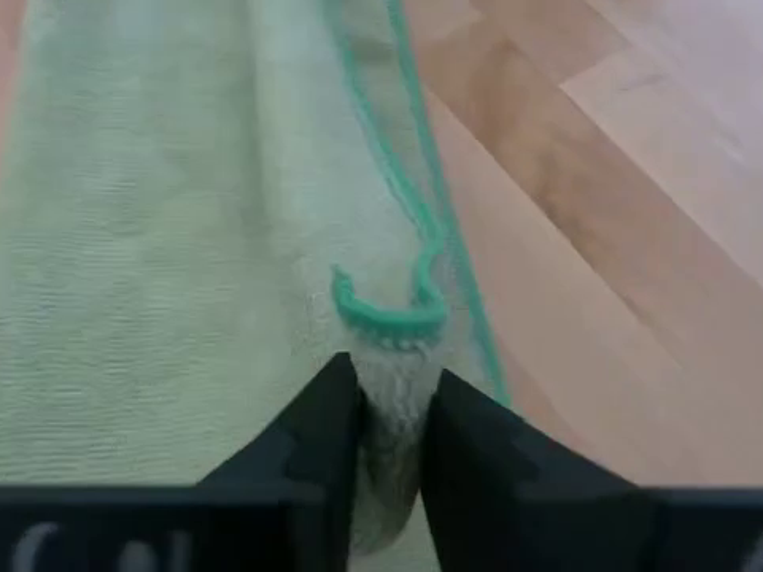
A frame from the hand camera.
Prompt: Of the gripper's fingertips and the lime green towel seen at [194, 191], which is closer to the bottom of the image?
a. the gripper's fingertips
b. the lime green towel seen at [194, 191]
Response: a. the gripper's fingertips

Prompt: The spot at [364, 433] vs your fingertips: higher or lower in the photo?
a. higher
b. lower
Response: b. lower

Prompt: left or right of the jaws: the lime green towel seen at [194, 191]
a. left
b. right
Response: a. left

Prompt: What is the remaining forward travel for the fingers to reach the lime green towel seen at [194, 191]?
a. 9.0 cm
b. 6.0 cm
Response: a. 9.0 cm

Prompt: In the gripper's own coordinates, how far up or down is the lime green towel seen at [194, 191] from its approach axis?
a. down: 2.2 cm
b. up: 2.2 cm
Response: b. up: 2.2 cm

